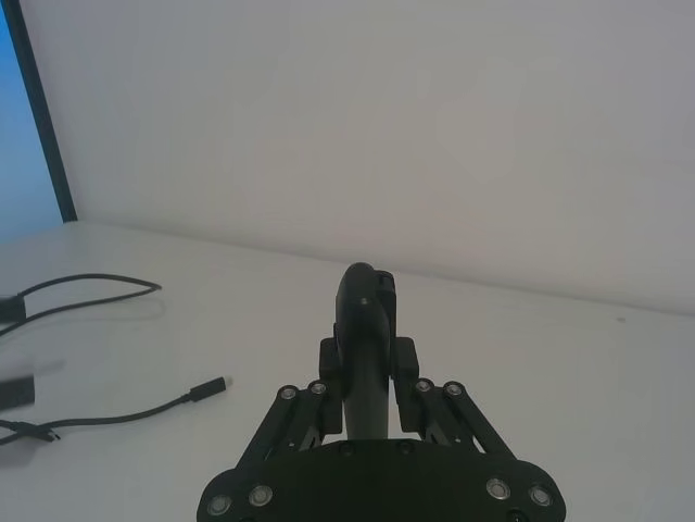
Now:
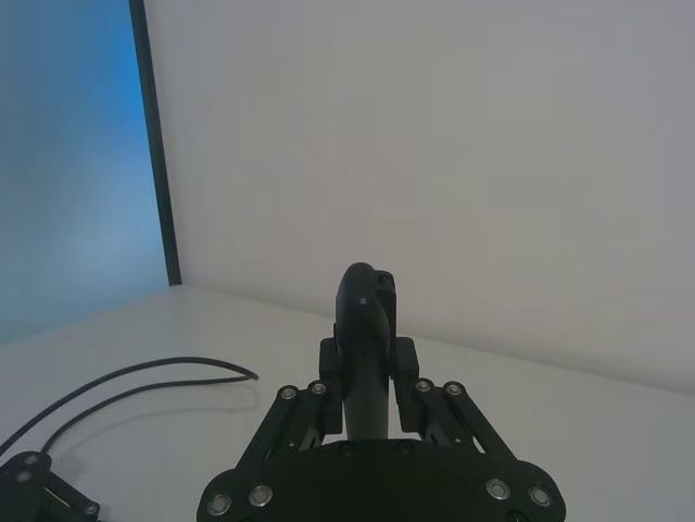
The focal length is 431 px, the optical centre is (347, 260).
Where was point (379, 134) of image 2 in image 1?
[267, 67]
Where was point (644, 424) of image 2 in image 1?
[480, 313]
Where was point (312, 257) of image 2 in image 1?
[210, 188]
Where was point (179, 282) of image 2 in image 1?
[74, 217]
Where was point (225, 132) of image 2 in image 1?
[109, 58]
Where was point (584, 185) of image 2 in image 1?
[444, 119]
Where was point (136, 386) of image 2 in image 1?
[37, 315]
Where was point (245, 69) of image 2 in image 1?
out of view
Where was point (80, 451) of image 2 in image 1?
out of view
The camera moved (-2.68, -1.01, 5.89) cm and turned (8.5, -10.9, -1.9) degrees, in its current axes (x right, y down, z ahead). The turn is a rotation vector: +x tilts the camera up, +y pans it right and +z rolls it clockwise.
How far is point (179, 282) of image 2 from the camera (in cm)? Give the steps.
In image 1: (74, 217)
Lens distortion: small
With the camera's turn undone = (74, 217) rotated by (-8.5, 10.9, 1.9) degrees = (179, 275)
Shift in y = 275 − 282 = -7 px, too small to triangulate
Depth ≈ 80.4 cm
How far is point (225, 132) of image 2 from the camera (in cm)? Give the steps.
In image 1: (109, 58)
Lens distortion: small
With the camera's turn undone = (109, 58) rotated by (-8.5, 10.9, 1.9) degrees = (221, 138)
Shift in y = 138 − 132 = 6 px, too small to triangulate
Depth ≈ 65.1 cm
